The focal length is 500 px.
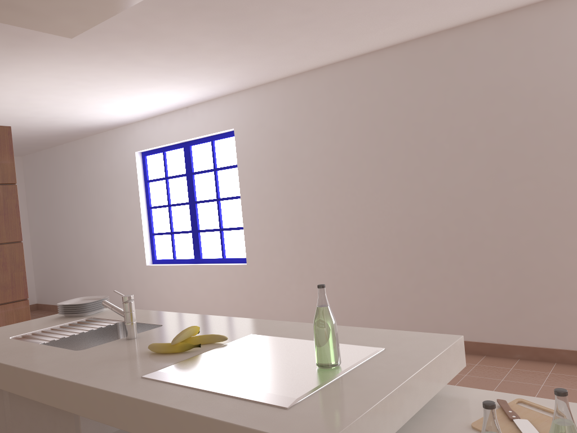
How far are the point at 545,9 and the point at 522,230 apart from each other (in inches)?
60.0

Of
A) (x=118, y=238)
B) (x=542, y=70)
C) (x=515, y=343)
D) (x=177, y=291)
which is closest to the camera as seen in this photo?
(x=542, y=70)

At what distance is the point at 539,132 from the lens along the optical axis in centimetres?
348

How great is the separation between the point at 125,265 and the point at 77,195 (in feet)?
4.65

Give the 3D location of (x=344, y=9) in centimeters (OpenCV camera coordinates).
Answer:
(36, -133, 322)

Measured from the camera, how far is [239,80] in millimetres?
4702

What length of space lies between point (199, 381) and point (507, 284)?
9.70ft

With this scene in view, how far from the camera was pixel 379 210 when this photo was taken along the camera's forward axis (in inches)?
168

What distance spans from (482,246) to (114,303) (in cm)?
496

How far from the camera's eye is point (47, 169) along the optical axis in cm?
763

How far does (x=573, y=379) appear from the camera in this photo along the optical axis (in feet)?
10.4

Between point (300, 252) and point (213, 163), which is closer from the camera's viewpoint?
point (300, 252)

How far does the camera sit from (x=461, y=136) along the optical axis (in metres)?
3.81

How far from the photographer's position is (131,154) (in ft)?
20.8

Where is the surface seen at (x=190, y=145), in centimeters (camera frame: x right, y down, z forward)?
(-113, -83, 579)

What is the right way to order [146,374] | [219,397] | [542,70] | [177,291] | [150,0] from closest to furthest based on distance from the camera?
[219,397] < [146,374] < [150,0] < [542,70] < [177,291]

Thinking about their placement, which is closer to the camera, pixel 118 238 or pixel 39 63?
pixel 39 63

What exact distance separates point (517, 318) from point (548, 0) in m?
2.23

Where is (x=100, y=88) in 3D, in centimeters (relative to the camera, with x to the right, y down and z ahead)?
(-170, -116, 452)

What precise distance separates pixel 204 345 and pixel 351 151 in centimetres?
294

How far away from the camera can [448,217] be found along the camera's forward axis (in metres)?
3.91

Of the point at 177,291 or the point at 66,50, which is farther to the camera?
the point at 177,291

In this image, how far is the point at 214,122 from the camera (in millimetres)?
5395
